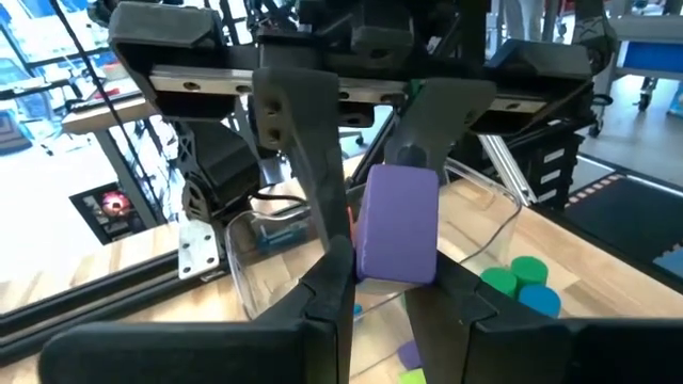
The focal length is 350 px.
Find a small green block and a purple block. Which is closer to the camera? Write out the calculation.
Small green block: at (527, 267), depth ~ 30.0 cm
Purple block: at (399, 208), depth ~ 7.3 cm
Depths: 7.3 < 30.0
Closer: purple block
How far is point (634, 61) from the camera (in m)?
1.828
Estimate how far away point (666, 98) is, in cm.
231.4
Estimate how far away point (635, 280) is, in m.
0.340
